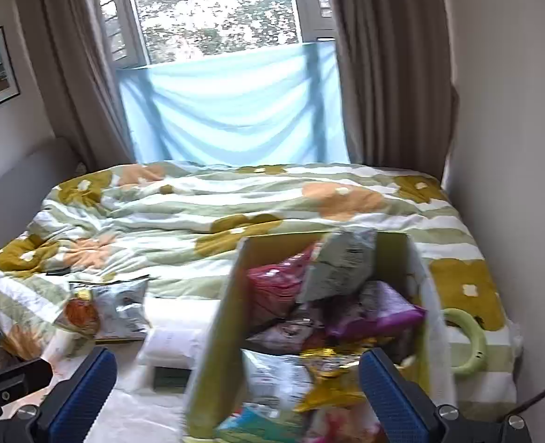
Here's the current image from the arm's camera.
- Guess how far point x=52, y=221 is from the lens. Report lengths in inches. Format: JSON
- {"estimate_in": 40.0}
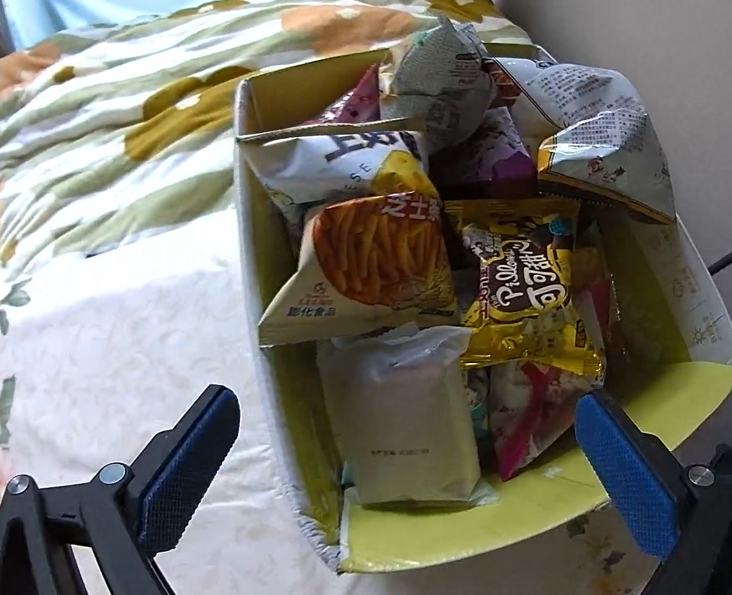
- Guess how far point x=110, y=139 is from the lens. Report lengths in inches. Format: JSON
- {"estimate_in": 25.3}
